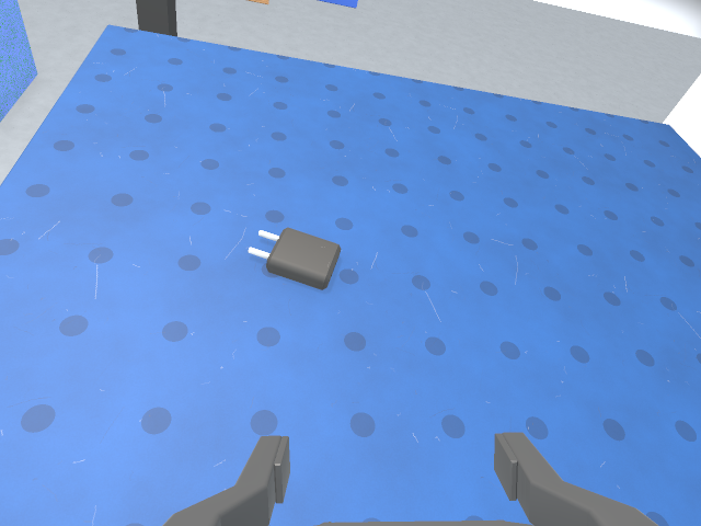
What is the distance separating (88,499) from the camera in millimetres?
216

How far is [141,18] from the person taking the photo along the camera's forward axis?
1387 mm

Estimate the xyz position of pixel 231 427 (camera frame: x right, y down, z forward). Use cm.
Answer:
(-6.3, 8.8, 25.2)

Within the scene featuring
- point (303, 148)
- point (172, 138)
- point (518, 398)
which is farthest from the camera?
point (303, 148)

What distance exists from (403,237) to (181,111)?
238 millimetres

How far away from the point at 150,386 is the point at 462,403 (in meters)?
0.183

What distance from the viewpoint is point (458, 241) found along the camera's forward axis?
15.56 inches

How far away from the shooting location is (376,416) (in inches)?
10.77

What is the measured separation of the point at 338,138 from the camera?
462 millimetres

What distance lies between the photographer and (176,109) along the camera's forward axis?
43.7 cm

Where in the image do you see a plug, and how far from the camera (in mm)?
(300, 258), 324 mm

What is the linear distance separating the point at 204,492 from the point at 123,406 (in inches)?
2.49

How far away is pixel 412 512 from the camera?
0.795 feet

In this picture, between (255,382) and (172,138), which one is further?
(172,138)

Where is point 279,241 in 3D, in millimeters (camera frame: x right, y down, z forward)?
(-49, -15, 330)

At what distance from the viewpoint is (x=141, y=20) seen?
139.2 centimetres

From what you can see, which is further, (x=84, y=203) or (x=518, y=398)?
(x=84, y=203)

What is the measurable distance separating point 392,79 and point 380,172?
197mm
